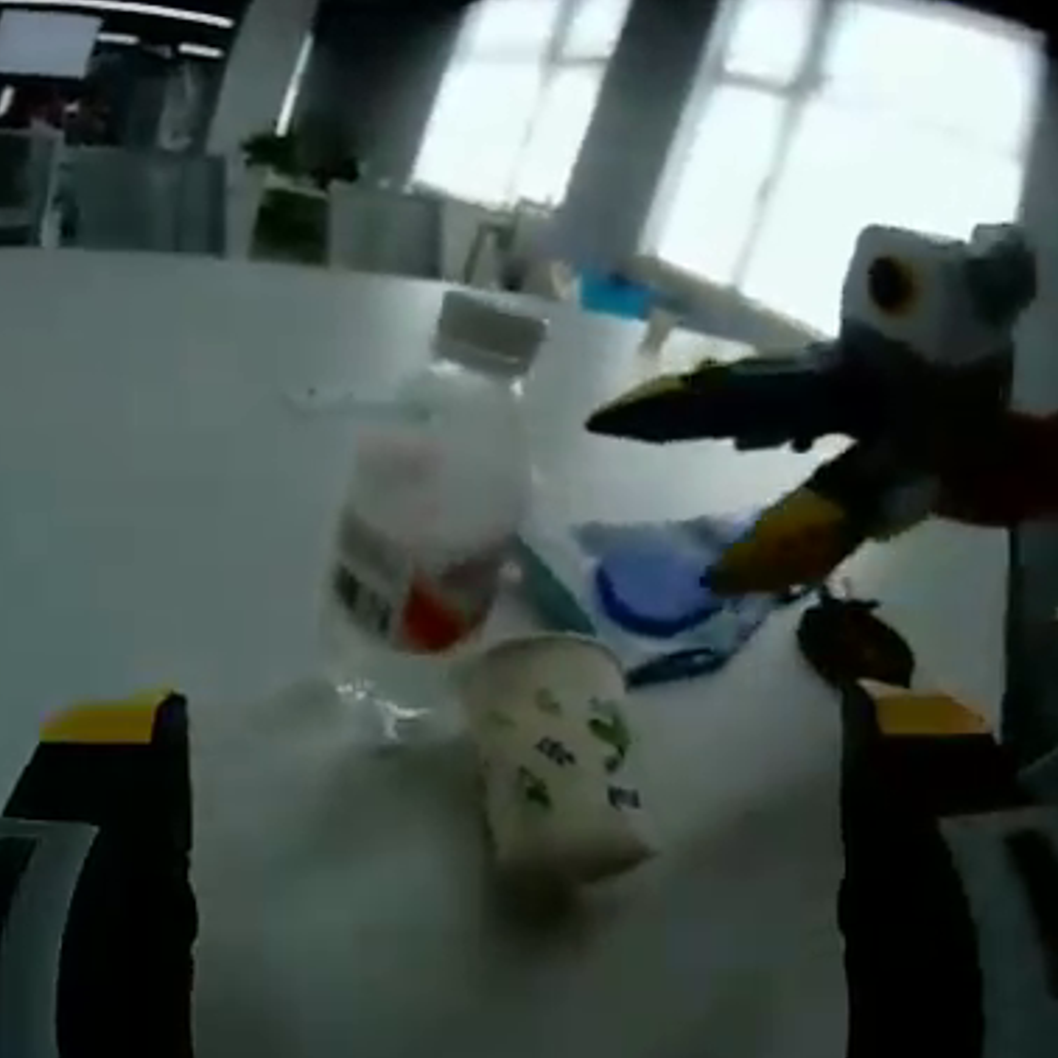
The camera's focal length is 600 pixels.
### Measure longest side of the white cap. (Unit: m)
0.030 metres.

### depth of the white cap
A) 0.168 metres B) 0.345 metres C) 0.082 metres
A

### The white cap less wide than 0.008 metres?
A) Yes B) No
B

